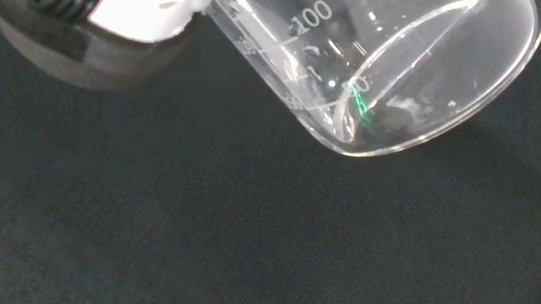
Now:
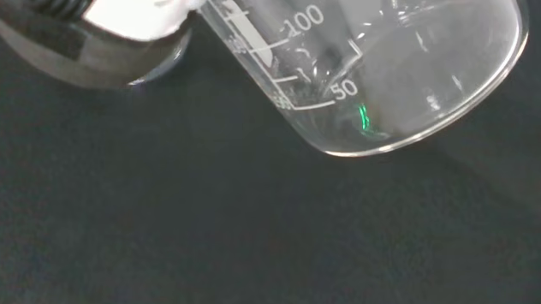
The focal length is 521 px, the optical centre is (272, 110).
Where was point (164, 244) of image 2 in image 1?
[169, 184]
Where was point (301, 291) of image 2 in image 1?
[307, 245]
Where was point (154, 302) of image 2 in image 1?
[154, 241]
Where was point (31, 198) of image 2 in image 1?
[36, 124]
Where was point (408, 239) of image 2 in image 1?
[424, 202]
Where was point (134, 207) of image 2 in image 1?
[141, 144]
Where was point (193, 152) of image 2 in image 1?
[205, 94]
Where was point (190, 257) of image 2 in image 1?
[194, 199]
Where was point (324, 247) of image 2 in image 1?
[334, 202]
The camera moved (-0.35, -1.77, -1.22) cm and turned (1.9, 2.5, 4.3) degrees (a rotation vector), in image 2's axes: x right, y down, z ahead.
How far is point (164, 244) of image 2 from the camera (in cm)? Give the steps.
Match in image 1: (169, 184)
Lens distortion: small
Corrected for the turn = (169, 184) rotated by (-1.9, -2.5, -4.3) degrees = (151, 211)
Parallax in y = 211 - 244 = -33 px
Pixels from centre = 211 - 110 = 101 px
Depth = (focal length * move down - pixels from centre * move ahead) / parallax = (521 * (-1.77) - 101 * (-1.22)) / (-33) = (-922.17 - (-123.22)) / (-33) = -798.95 / (-33) = 24.2 cm
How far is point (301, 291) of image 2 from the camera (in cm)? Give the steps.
Match in image 1: (307, 245)
Lens distortion: small
Corrected for the turn = (307, 245) rotated by (-1.9, -2.5, -4.3) degrees = (295, 261)
Parallax in y = 261 - 291 = -30 px
Pixels from centre = 261 - 110 = 151 px
Depth = (focal length * move down - pixels from centre * move ahead) / parallax = (521 * (-1.77) - 151 * (-1.22)) / (-30) = (-922.17 - (-184.22)) / (-30) = -737.95 / (-30) = 24.6 cm
